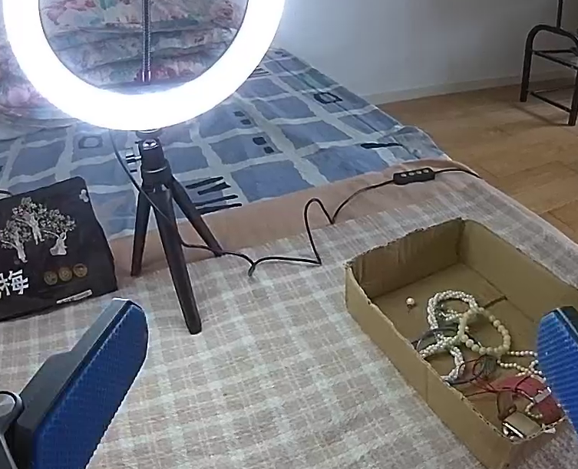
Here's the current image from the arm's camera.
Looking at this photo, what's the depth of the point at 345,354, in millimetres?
about 453 mm
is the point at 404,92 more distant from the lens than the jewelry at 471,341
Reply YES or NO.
YES
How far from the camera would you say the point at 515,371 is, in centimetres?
about 39.9 cm
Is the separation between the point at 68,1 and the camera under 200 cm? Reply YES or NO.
YES
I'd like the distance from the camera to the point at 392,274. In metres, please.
about 0.508 m
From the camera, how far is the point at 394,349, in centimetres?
about 41.4 cm
